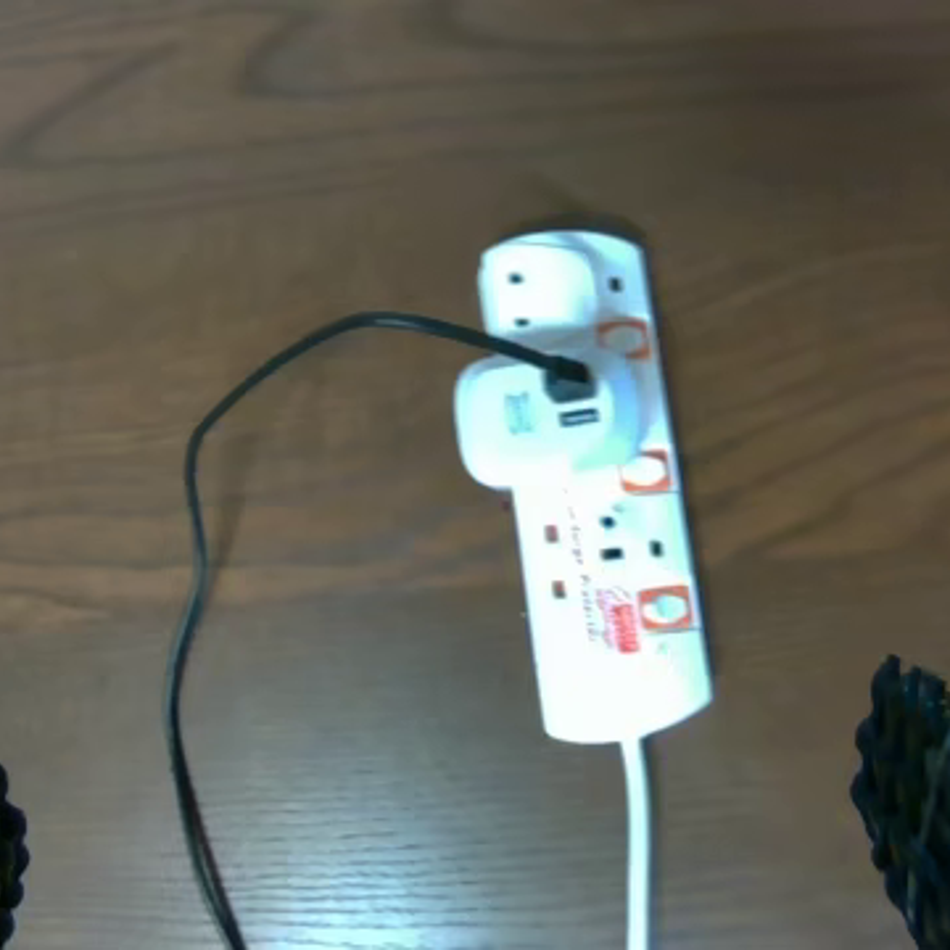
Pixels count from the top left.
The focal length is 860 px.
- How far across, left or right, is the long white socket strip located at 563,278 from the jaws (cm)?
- Approximately 6.2 centimetres right.
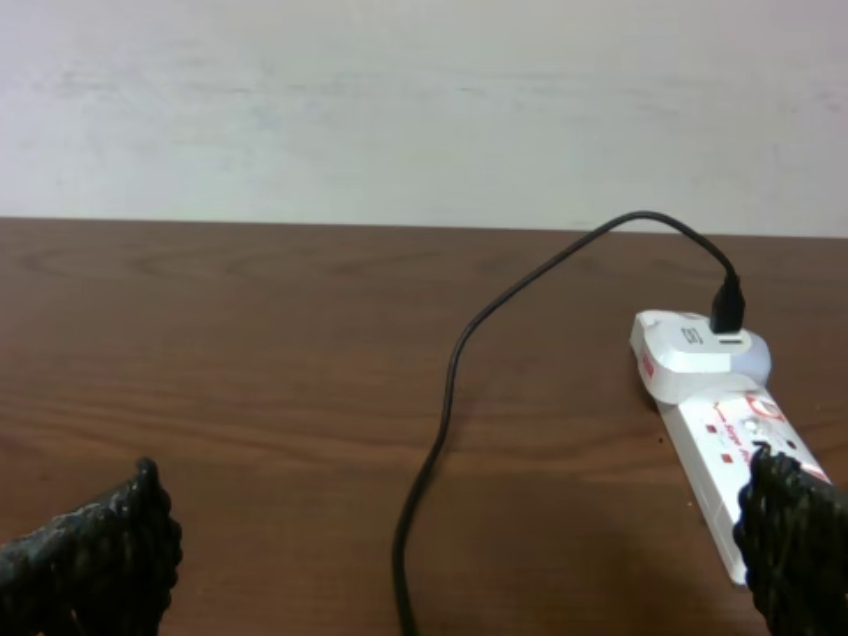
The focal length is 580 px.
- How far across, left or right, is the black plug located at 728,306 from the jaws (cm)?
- Approximately 16.2 centimetres right.
